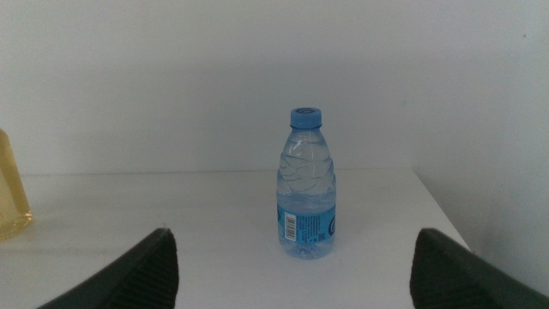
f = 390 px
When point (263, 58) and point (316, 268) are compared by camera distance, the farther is point (263, 58).
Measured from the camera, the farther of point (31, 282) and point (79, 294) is point (31, 282).
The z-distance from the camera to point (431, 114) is 597 millimeters.
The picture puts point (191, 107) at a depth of 604 millimeters.
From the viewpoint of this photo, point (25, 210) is 508 millimeters away.
